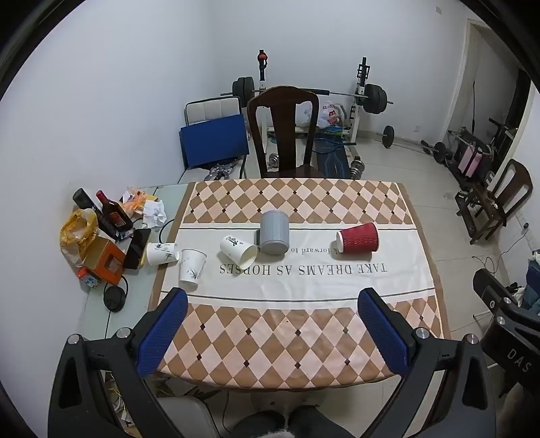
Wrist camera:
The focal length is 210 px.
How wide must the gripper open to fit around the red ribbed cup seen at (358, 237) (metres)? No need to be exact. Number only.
0.08

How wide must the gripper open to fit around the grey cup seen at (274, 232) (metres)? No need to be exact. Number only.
0.08

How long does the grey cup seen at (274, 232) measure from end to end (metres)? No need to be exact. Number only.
0.12

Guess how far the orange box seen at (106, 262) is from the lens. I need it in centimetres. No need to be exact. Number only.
47

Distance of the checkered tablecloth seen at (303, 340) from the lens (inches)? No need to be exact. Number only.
17

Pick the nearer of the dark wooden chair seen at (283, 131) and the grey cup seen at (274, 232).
grey cup

